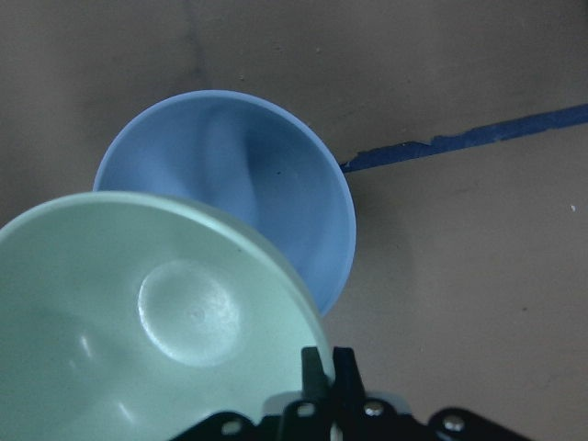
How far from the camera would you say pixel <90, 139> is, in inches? 10.3 in
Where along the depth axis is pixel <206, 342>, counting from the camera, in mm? 204 mm
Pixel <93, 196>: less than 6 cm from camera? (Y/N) N
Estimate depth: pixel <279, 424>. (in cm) 11.0 cm
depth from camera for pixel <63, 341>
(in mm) 178 mm
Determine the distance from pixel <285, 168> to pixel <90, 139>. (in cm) 12.3 cm
